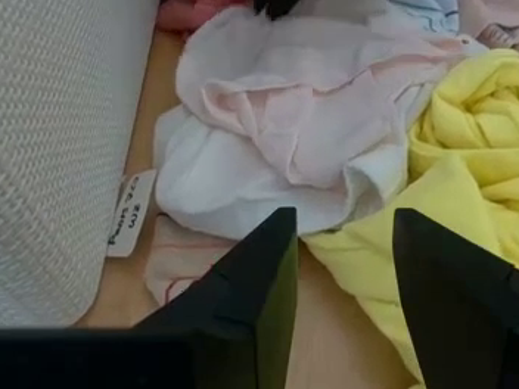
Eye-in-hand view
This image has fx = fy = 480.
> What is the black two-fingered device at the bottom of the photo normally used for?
It is normally used for grasping and holding objects.
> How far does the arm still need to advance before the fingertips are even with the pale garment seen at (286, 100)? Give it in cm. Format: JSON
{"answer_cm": 18.6}
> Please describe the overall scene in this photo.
A black gripper is positioned above a tan surface on which crumpled fabrics in white, pale pink and yellow are scattered. A white object with a woven-looking texture stands along the left side, with a small, pale tag bearing handwriting beside it. Further pieces of fabric are partly visible along the top edge.
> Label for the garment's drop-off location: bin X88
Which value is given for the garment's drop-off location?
The drop-off location is given as bin X88.
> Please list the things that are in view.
The photo shows several pieces of crumpled fabric, a white textured object, a small tag with writing on it, and black gripper fingers above a tan surface.
